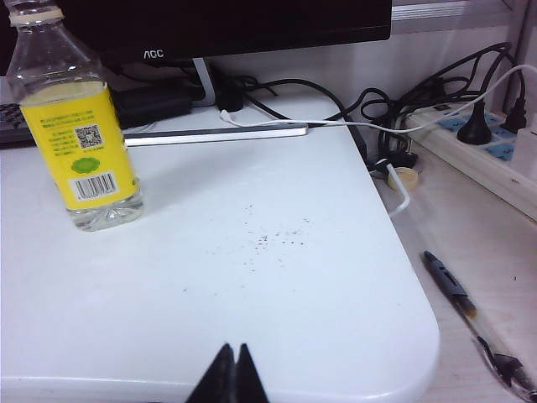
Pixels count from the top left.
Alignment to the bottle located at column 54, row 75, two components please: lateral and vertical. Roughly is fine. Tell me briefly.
14 cm left and 2 cm up, then it's aligned.
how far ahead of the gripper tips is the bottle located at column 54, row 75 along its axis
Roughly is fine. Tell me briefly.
Estimated 20 cm.
